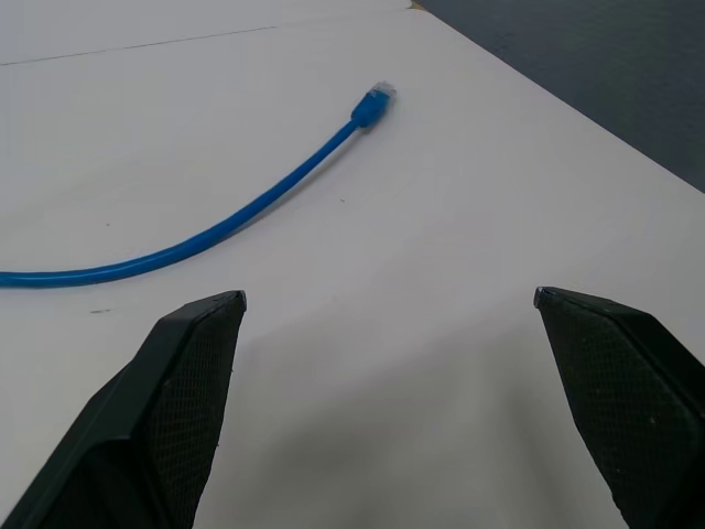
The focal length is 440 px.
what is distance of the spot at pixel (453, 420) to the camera 5 in
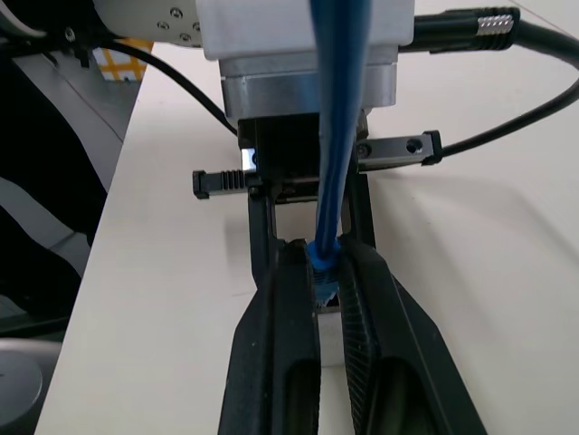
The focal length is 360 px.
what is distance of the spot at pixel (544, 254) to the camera 8 in
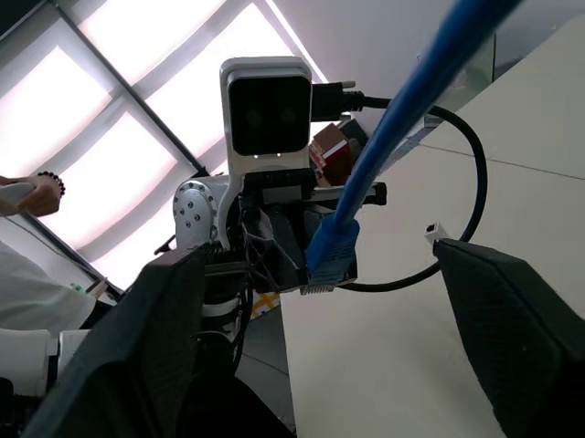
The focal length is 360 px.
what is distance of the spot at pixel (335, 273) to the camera 5 in
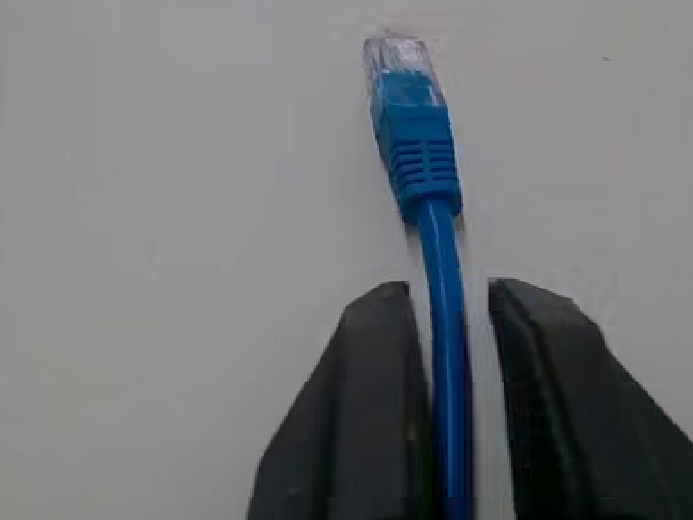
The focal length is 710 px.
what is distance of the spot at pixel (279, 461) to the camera 3 in
